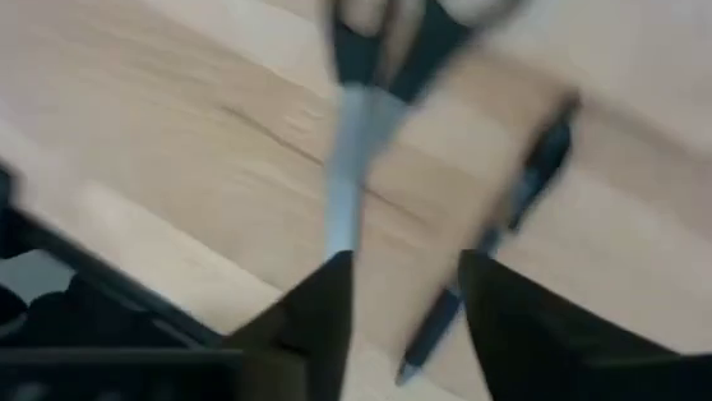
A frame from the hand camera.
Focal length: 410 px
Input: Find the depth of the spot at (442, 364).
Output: 0.188 m
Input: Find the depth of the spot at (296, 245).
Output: 0.194 m
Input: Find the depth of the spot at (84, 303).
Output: 0.245 m
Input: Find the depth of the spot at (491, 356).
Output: 0.083 m
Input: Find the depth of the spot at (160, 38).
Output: 0.186 m
